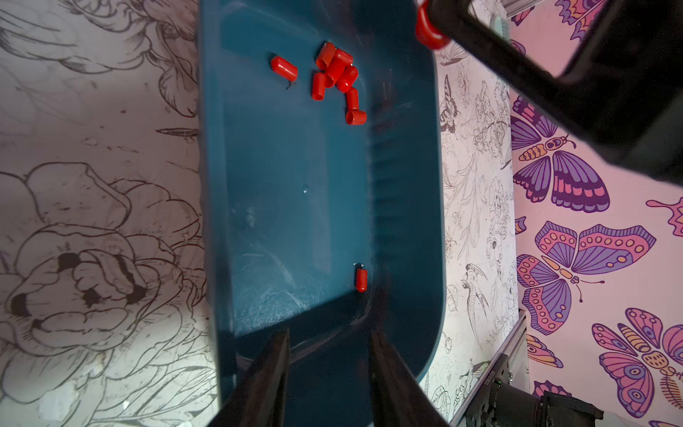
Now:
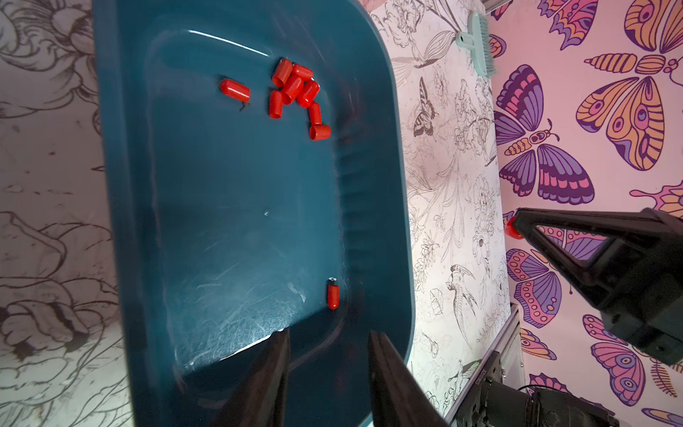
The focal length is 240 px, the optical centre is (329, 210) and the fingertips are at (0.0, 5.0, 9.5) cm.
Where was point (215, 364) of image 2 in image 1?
[255, 332]
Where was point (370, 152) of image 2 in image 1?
[403, 140]
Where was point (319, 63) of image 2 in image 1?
[359, 49]
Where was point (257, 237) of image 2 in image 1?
[295, 212]
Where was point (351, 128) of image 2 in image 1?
[385, 116]
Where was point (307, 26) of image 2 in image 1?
[351, 11]
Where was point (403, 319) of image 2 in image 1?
[434, 309]
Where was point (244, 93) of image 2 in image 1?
[292, 72]
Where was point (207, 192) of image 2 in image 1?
[255, 164]
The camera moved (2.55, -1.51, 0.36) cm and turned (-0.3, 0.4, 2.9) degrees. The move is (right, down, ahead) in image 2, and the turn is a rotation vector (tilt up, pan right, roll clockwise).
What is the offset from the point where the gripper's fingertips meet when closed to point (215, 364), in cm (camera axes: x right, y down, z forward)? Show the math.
Match in image 1: (255, 332)
Lens distortion: small
Corrected for the turn = (255, 332) rotated by (0.3, -0.4, -2.9) degrees = (260, 334)
Parallax in x = 260 - 215 = 45 px
Pixels from centre = 260 - 329 = -69 px
Depth = (focal length · move right - pixels from centre · move ahead) / parallax = (240 · 2.55 - (-69) · 0.36) / 45 = (612 - (-24.84)) / 45 = 636.84 / 45 = 14.2 cm
Right of the camera ≈ -6.7 cm
Down from the camera ≈ 8.6 cm
Offset = (right, down, depth) - fingertips = (-6.7, 8.6, 14.2) - (0.0, 5.0, 9.5) = (-6.7, 3.6, 4.7) cm
Between the fingers? no
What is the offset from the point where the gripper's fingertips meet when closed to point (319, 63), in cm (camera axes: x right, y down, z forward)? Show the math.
Match in image 1: (359, 49)
Lens distortion: small
Corrected for the turn = (359, 49) rotated by (0.3, -0.4, -2.9) degrees = (349, 46)
Parallax in x = 349 - 319 = 30 px
Pixels from centre = 349 - 329 = 20 px
Depth = (focal length · move right - pixels from centre · move ahead) / parallax = (240 · 2.55 - 20 · 0.36) / 30 = (612 - 7.2) / 30 = 604.8 / 30 = 20.2 cm
Right of the camera ≈ -0.8 cm
Down from the camera ≈ -11.6 cm
Offset = (right, down, depth) - fingertips = (-0.8, -11.6, 20.2) - (0.0, 5.0, 9.5) = (-0.8, -16.6, 10.7) cm
Between the fingers? no
